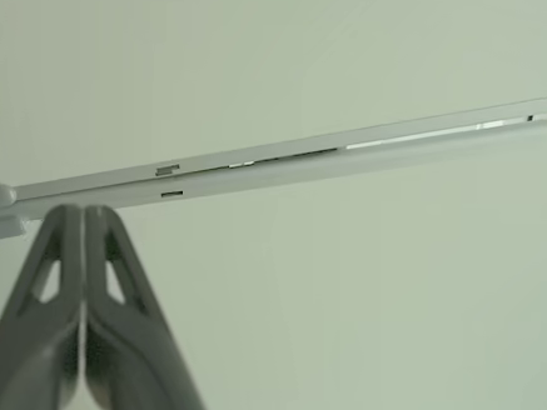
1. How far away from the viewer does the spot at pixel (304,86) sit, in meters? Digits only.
0.884
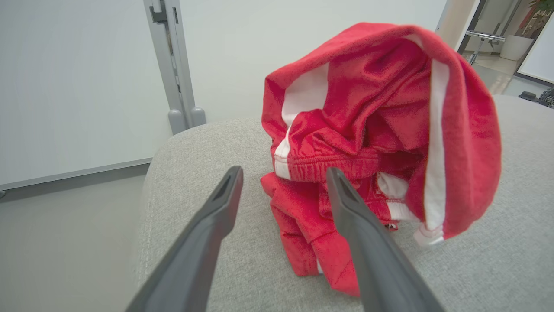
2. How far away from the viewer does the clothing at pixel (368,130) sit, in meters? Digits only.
0.133
